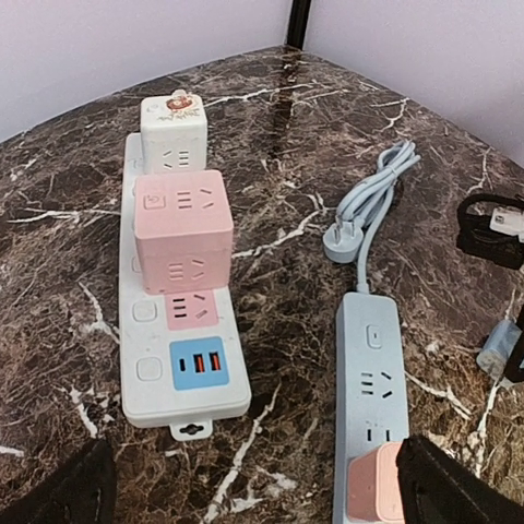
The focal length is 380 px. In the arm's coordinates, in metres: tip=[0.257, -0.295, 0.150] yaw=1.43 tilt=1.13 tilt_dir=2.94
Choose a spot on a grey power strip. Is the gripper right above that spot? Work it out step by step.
Grey power strip: pixel (372, 393)
Where the gripper would land: (233, 500)
Offset right in the image: about 0.087 m
Offset up in the image: about 0.063 m
Image right, in the arm's axes = (cos(yaw), sin(yaw)) = (cos(1.43), sin(1.43)) = (0.140, 0.990)
Image up, in the arm's axes = (-sin(yaw), cos(yaw)) = (-0.990, 0.140)
Move = offset right * image right + offset up * image up = 0.087 * (0.140, 0.990) + 0.063 * (-0.990, 0.140) = (-0.050, 0.095) m
Goal = tip + move = (0.257, -0.295) + (-0.050, 0.095) = (0.207, -0.200) m
Length of the move = sqrt((-0.050)^2 + 0.095^2) = 0.107 m
Lined up (within 0.02 m)? 0.107 >= 0.02, so no
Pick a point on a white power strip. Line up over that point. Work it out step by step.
White power strip: pixel (182, 376)
Where the gripper would land: (233, 500)
Offset right in the image: about -0.033 m
Offset up in the image: about 0.072 m
Image right, in the arm's axes = (cos(yaw), sin(yaw)) = (cos(1.43), sin(1.43)) = (0.140, 0.990)
Image up, in the arm's axes = (-sin(yaw), cos(yaw)) = (-0.990, 0.140)
Move = offset right * image right + offset up * image up = -0.033 * (0.140, 0.990) + 0.072 * (-0.990, 0.140) = (-0.076, -0.023) m
Goal = tip + move = (0.257, -0.295) + (-0.076, -0.023) = (0.181, -0.318) m
Length of the move = sqrt((-0.076)^2 + (-0.023)^2) = 0.079 m
Lined up already (within 0.02 m)? 0.079 >= 0.02, so no
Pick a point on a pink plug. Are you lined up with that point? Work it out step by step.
Pink plug: pixel (372, 475)
Where the gripper would land: (233, 500)
Offset right in the image: about 0.065 m
Offset up in the image: about 0.004 m
Image right, in the arm's axes = (cos(yaw), sin(yaw)) = (cos(1.43), sin(1.43)) = (0.140, 0.990)
Image up, in the arm's axes = (-sin(yaw), cos(yaw)) = (-0.990, 0.140)
Move = offset right * image right + offset up * image up = 0.065 * (0.140, 0.990) + 0.004 * (-0.990, 0.140) = (0.005, 0.065) m
Goal = tip + move = (0.257, -0.295) + (0.005, 0.065) = (0.262, -0.230) m
Length of the move = sqrt(0.005^2 + 0.065^2) = 0.065 m
Lined up (within 0.02 m)? 0.065 >= 0.02, so no
